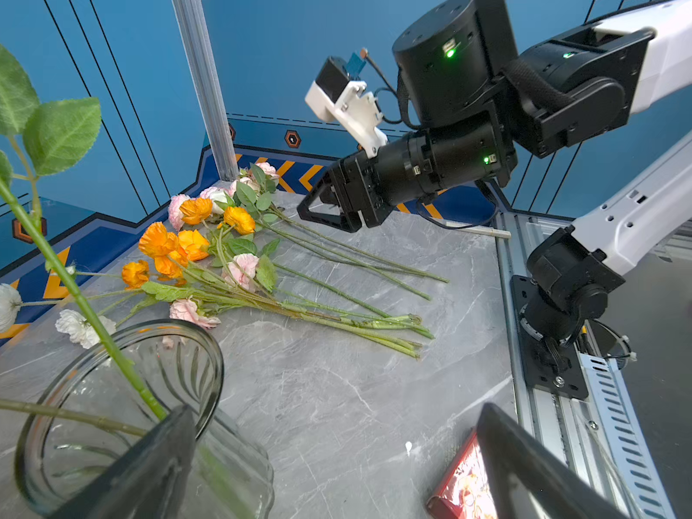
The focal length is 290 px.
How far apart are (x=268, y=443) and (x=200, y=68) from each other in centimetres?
75.7

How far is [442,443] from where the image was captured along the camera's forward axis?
342mm

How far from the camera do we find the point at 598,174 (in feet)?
1.94

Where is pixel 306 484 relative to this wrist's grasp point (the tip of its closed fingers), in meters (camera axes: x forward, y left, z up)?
(0.215, 0.038, -0.173)

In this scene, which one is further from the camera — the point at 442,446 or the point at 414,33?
the point at 442,446

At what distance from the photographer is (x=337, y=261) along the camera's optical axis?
561mm

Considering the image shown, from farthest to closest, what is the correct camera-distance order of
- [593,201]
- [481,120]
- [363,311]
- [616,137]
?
[593,201], [616,137], [363,311], [481,120]

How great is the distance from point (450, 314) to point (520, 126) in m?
0.31

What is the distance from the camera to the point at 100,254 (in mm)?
562

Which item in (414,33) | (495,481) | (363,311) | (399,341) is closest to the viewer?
(495,481)

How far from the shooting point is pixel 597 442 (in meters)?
0.35

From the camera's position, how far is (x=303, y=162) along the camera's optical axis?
2.531ft

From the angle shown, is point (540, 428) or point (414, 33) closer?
point (414, 33)

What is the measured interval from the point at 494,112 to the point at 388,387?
31.4 centimetres

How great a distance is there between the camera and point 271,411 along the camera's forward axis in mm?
361

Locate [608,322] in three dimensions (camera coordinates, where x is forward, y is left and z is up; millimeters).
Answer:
(472, -411, -92)

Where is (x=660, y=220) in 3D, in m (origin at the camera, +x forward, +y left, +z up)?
(0.309, -0.322, 0.037)

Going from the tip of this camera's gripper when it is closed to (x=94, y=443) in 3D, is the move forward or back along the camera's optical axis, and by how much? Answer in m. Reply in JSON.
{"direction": "forward", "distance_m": 0.070}

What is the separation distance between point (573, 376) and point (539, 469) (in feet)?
1.40

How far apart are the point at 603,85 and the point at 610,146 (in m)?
0.50

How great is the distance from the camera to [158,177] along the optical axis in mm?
653

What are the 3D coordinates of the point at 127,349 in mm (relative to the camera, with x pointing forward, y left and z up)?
(188, 145, -55)

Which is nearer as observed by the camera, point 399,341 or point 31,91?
point 31,91

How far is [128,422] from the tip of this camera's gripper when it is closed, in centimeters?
16.7

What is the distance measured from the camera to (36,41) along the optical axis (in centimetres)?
41.0

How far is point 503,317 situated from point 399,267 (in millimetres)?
184

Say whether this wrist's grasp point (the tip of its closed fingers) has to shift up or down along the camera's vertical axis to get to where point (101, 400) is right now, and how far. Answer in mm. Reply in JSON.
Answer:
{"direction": "down", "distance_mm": 32}
